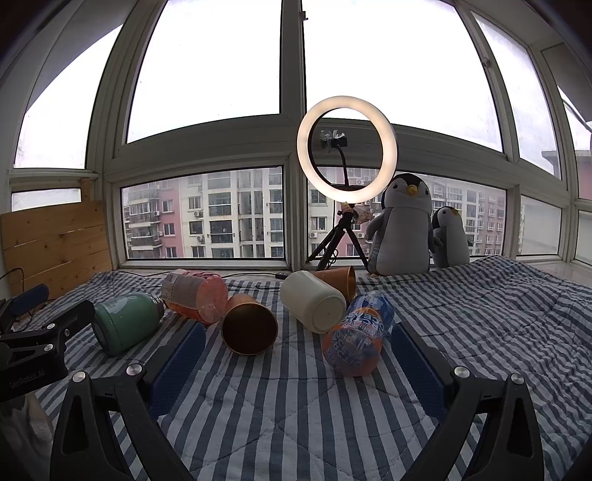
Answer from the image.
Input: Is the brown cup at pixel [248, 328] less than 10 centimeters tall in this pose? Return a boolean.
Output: True
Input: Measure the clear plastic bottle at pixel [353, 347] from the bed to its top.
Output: Approximately 6.1 centimeters
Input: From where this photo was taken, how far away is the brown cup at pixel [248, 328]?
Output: Approximately 29.3 centimeters
